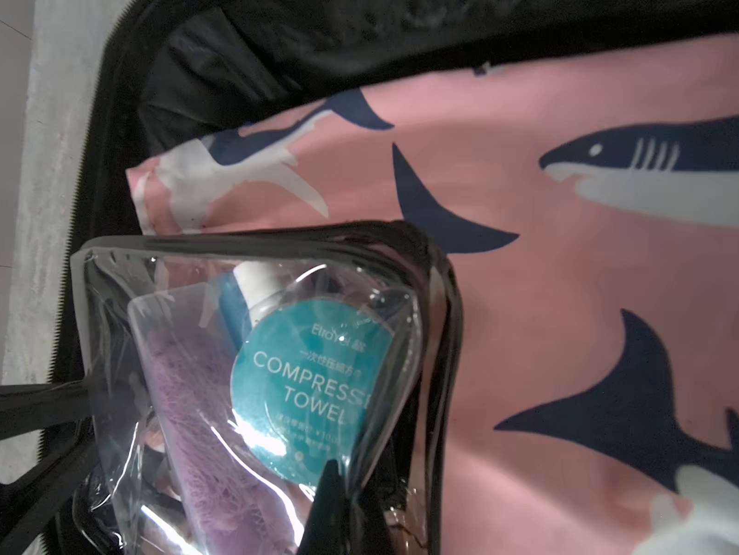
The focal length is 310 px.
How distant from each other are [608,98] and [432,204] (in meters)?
0.063

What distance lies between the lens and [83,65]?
1.177 feet

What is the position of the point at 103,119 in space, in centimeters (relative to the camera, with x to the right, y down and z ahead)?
(-15.2, -8.5, 16.8)

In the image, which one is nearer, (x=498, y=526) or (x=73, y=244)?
(x=498, y=526)

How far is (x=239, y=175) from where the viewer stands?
6.17 inches

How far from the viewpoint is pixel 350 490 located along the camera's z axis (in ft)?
0.246

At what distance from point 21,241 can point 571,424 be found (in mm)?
620

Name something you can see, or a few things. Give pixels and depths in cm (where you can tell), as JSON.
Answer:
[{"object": "shark cloth", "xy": [534, 268], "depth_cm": 11.9}, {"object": "teal towel label", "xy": [311, 393]}, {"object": "purple sponge", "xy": [197, 433]}]

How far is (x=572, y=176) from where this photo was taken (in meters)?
0.117

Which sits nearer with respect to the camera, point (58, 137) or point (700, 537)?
point (700, 537)

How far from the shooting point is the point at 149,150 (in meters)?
0.184

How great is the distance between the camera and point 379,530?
0.063 metres

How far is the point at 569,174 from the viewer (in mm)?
118

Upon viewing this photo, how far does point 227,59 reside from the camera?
0.197 metres

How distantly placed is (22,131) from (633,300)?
0.664m

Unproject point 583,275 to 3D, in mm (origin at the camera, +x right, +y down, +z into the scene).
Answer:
(72, 0, 114)

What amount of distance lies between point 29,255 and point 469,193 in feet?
1.818

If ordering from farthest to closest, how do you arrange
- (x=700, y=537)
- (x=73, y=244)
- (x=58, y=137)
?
(x=58, y=137), (x=73, y=244), (x=700, y=537)
